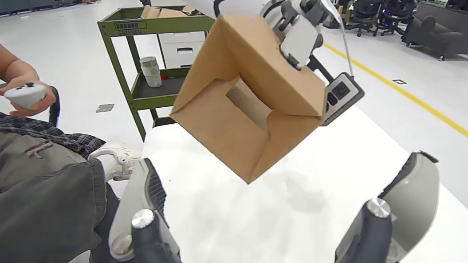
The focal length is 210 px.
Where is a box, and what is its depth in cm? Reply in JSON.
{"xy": [242, 100], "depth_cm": 16.9}
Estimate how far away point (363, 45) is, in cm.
331.6
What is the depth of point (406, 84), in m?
2.263
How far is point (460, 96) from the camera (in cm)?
209.4
